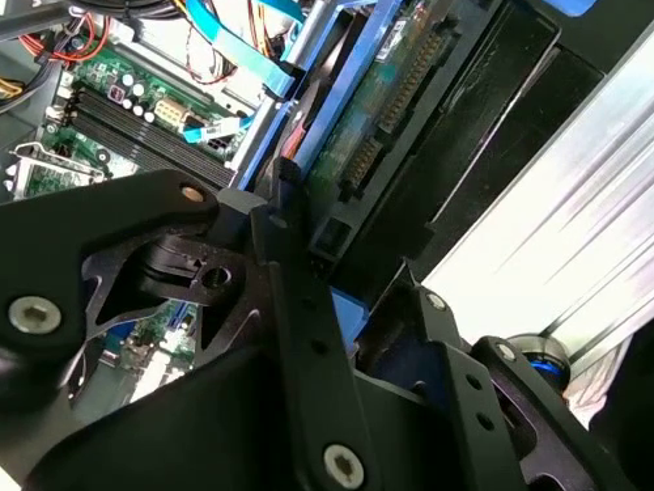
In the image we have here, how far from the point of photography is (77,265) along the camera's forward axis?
76mm

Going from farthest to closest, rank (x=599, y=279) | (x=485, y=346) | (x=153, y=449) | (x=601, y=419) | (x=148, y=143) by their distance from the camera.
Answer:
(x=601, y=419)
(x=599, y=279)
(x=148, y=143)
(x=485, y=346)
(x=153, y=449)

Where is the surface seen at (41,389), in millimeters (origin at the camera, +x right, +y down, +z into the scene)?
(-37, 19, 64)

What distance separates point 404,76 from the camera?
11.6 centimetres

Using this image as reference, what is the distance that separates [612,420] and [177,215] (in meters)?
0.808

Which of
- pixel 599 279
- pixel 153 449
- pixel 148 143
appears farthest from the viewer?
pixel 599 279

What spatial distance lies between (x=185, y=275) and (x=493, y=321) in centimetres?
40.5

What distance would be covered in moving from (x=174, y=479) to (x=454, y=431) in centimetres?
4.6

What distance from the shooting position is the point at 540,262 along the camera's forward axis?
0.435 metres

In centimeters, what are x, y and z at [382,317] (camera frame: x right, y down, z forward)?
(1.4, 1.8, 13.1)

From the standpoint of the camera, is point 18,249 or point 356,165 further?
point 356,165

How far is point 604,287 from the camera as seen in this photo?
0.441 metres

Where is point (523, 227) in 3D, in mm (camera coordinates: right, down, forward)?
(155, -14, 420)

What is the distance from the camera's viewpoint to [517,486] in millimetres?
78

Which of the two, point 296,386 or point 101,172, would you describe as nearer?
point 296,386

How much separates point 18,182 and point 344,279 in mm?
359

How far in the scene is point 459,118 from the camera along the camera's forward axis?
0.389 ft

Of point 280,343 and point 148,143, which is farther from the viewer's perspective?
point 148,143

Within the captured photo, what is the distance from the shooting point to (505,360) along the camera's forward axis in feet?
0.386

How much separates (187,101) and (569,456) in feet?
1.111

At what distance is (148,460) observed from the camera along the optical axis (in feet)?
0.198

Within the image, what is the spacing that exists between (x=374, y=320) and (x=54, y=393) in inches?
3.20

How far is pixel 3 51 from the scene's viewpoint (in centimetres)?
36.7
